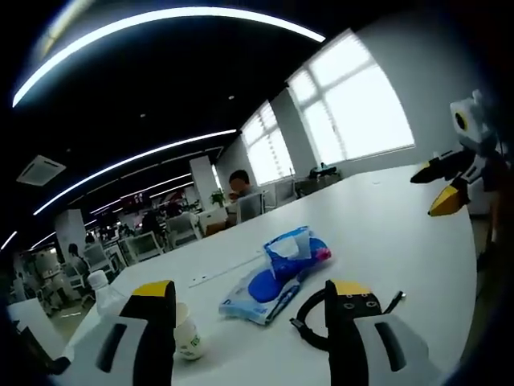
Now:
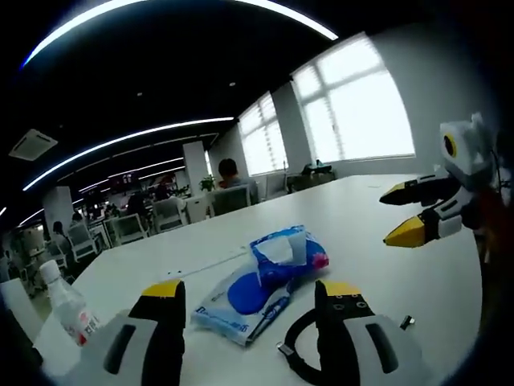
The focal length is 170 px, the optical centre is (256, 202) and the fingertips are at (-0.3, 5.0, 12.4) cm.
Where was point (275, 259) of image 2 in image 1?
[285, 255]
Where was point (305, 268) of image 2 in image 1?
[311, 261]
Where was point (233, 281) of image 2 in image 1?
[252, 278]
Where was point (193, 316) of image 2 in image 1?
[221, 308]
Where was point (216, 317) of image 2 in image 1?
[241, 306]
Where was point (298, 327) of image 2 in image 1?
[308, 306]
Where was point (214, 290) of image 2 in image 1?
[236, 286]
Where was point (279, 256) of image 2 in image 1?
[288, 252]
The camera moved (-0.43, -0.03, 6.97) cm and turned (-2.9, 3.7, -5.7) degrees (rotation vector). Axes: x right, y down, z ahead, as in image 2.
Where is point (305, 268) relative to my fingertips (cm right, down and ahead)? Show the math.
Same point in image 1: (311, 261)
Lens distortion: small
Corrected for the turn = (311, 261) rotated by (2.9, -3.7, 5.7) degrees = (293, 255)
Shift in y = 255 - 268 = -13 px
Pixels from centre = 255 - 202 = 53 px
Depth = (focal length * move down - pixels from centre * move ahead) / shift = (170 * (-0.03) - 53 * 6.97) / (-13) = (-5.1 - 369.41) / (-13) = -374.51 / (-13) = 28.8 cm
Right of the camera: about 9.1 cm
Down from the camera: about 12.4 cm
Offset = (right, down, depth) - fingertips = (9.1, 12.4, 28.8) - (-0.3, 5.0, 12.4) = (9.4, 7.4, 16.4) cm
Would the fingertips close on that exact spot? no
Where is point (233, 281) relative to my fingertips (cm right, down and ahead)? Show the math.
Same point in image 1: (252, 278)
Lens distortion: too large to triangulate
Depth by eye: about 30.1 cm
Right of the camera: about -4.4 cm
Down from the camera: about 15.4 cm
Offset = (right, down, depth) - fingertips = (-4.4, 15.4, 30.1) - (-0.3, 5.0, 12.4) = (-4.1, 10.4, 17.7) cm
Would the fingertips close on that exact spot? no
